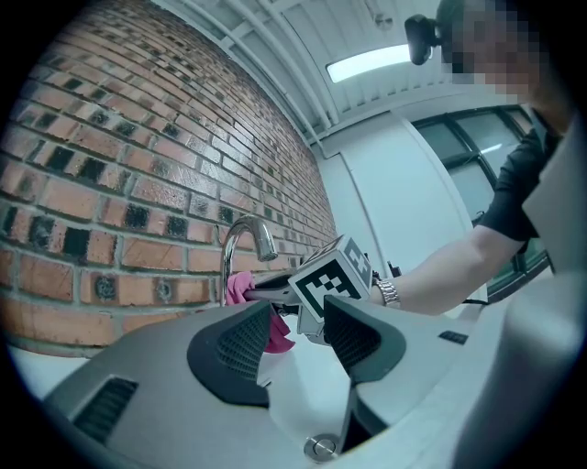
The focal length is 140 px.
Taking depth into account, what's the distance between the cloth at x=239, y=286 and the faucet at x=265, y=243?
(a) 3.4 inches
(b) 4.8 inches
(b)
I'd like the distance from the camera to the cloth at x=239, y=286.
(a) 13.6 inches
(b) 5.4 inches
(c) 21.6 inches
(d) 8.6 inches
(d)
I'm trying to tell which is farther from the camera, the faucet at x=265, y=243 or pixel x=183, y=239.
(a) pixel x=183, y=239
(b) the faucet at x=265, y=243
(a)
